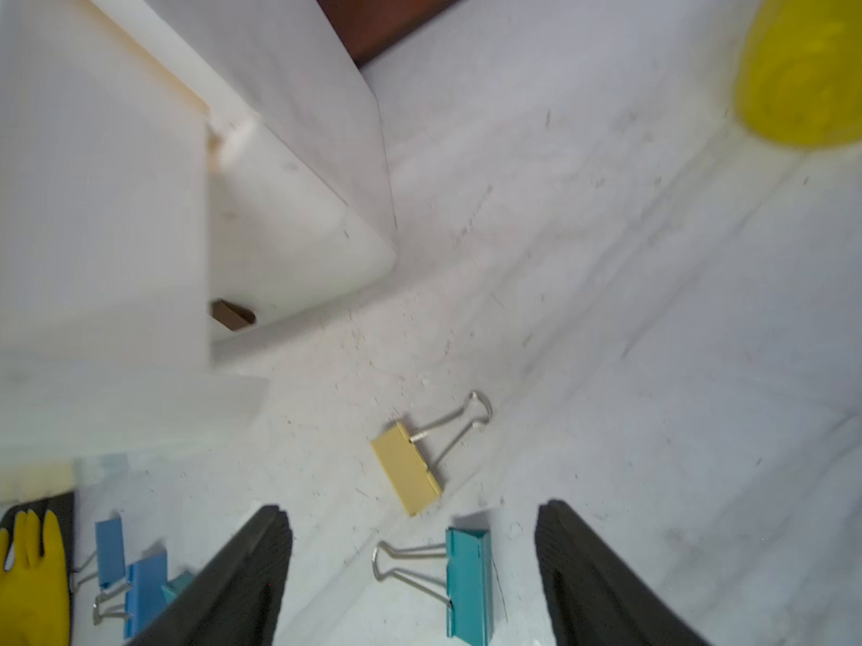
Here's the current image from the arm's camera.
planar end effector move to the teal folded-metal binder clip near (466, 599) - 3 cm to the right and 14 cm down
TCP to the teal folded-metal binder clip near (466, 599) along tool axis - 5 cm
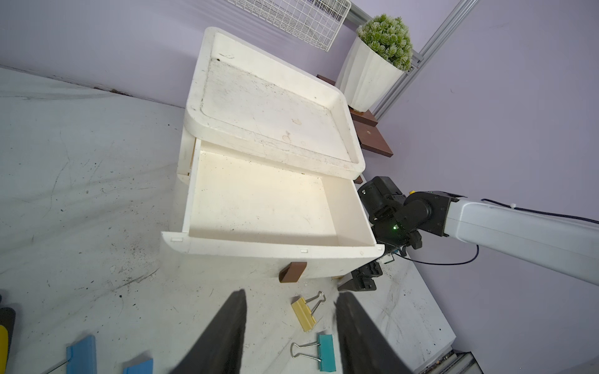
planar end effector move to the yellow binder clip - 1 cm to the right and 30 cm down
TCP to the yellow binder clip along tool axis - 20 cm
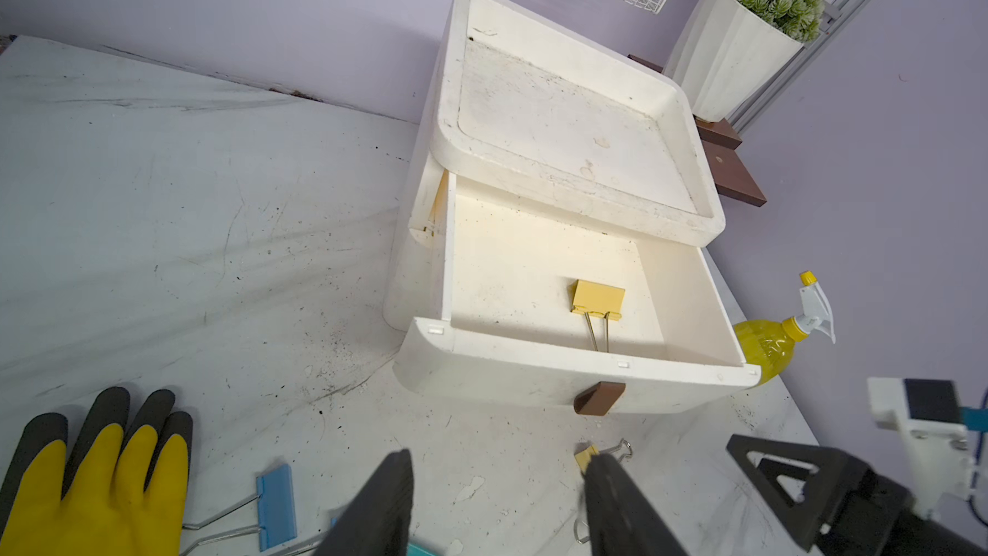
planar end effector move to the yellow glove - 28 cm to the left and 17 cm down
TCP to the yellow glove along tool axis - 9 cm
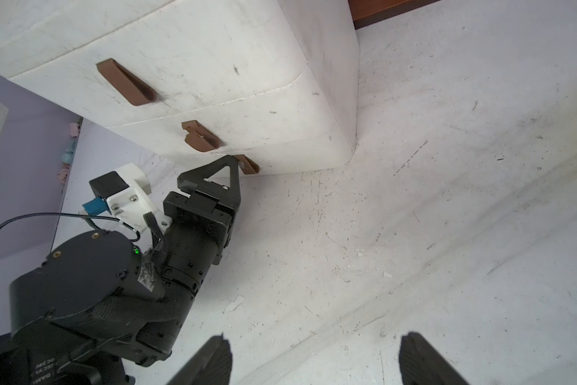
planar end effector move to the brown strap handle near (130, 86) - 14 cm to the left and 8 cm up
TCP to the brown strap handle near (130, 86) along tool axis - 14 cm
